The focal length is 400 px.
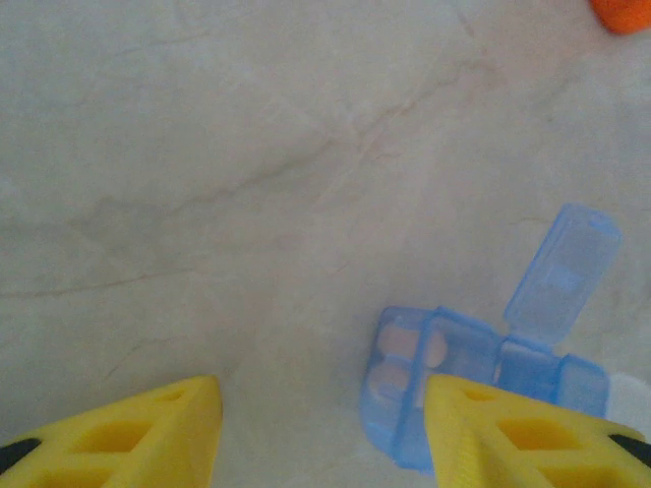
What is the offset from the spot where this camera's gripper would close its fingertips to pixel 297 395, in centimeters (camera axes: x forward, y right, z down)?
(1.3, -0.7, 0.5)

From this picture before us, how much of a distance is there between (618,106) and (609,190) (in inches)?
1.68

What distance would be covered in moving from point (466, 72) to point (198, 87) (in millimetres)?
95

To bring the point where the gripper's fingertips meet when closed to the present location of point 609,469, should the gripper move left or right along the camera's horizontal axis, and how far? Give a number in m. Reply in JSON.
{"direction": "right", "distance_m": 0.040}

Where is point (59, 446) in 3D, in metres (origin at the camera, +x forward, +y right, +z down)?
(0.061, -0.040, 0.031)

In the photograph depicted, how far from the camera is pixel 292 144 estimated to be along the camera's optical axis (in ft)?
0.357

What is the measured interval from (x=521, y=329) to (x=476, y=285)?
22 mm

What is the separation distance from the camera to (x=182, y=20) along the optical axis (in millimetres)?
97

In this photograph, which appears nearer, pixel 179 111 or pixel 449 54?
pixel 179 111

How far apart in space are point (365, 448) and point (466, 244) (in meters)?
0.073

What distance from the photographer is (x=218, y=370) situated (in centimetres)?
9.7

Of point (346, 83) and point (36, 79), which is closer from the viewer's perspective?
point (36, 79)

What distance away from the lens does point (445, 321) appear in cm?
10.0

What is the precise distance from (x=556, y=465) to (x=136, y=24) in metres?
0.118

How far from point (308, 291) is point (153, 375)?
43mm

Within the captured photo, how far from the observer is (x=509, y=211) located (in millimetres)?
148

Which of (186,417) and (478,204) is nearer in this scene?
(186,417)

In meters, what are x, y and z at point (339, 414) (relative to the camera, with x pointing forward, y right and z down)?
(0.111, 0.005, 0.047)

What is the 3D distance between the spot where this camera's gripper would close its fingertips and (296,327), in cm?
2.0

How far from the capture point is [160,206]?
0.303ft

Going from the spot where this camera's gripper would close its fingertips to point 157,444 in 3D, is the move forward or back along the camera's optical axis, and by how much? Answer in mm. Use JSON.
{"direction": "back", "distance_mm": 32}

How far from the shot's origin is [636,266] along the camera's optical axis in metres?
0.188

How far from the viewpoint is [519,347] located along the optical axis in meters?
0.115

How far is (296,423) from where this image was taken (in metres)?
0.105

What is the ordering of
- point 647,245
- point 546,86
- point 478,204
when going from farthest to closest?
point 647,245, point 546,86, point 478,204

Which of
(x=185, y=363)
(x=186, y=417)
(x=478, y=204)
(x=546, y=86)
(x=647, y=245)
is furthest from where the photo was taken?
(x=647, y=245)

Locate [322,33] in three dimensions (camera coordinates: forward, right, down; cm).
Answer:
(11.5, 0.1, -6.1)
